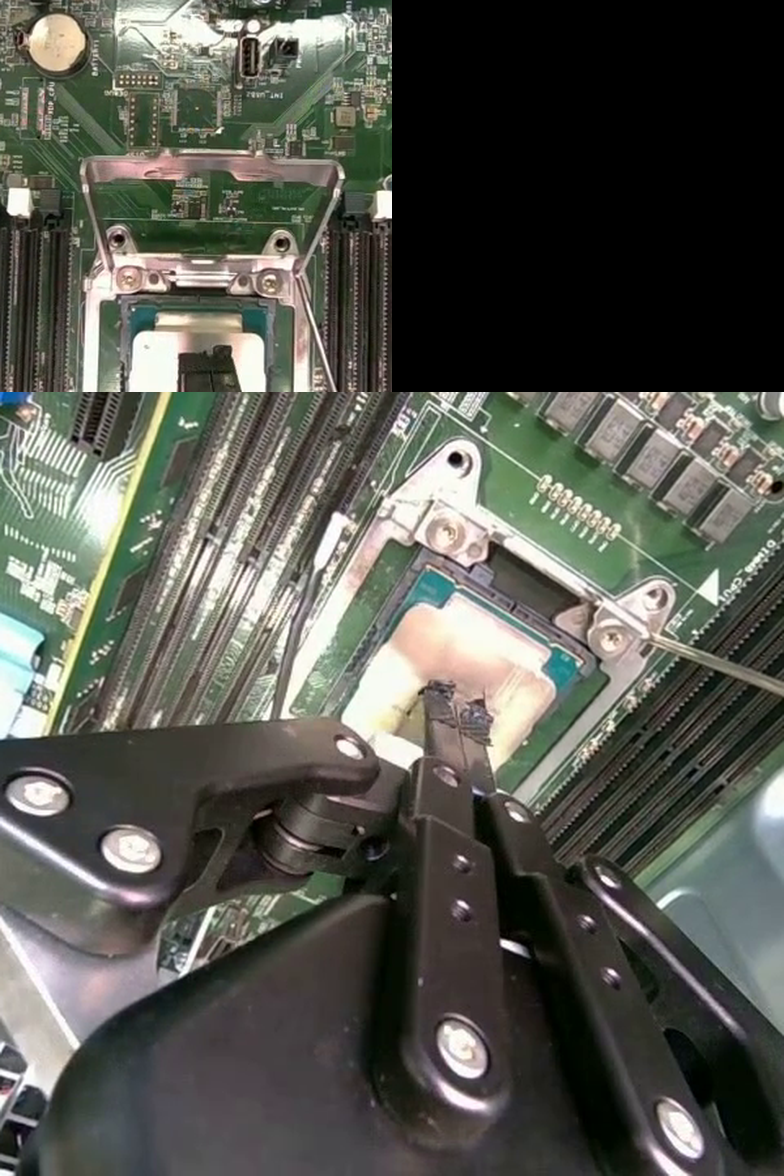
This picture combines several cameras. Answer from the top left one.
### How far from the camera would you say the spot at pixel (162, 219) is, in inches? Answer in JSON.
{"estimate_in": 7.0}

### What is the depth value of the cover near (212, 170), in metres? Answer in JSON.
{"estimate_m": 0.177}

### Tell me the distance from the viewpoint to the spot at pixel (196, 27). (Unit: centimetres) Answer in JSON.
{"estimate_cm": 17.8}

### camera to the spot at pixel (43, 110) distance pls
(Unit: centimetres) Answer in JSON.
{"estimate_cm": 17.6}

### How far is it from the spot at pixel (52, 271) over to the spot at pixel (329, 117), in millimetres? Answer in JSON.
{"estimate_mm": 108}

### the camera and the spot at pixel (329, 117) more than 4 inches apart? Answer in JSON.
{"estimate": true}

